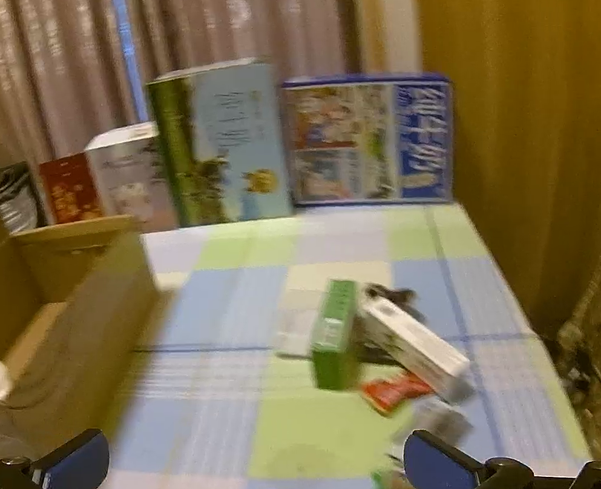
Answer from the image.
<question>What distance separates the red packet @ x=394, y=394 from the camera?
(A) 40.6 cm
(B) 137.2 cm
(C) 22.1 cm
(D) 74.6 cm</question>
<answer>A</answer>
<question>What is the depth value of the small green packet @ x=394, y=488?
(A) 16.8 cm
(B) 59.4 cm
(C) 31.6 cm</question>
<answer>C</answer>
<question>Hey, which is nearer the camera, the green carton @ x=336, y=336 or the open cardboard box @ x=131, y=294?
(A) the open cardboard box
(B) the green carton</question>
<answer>B</answer>
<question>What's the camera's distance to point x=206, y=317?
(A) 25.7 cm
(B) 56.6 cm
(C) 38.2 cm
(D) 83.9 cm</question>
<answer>B</answer>
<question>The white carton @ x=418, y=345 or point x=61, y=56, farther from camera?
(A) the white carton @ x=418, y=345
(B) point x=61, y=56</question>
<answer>B</answer>
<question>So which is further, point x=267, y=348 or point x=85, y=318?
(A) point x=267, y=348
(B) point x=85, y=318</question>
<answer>A</answer>
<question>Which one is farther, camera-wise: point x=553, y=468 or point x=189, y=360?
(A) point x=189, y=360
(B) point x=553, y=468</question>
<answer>A</answer>
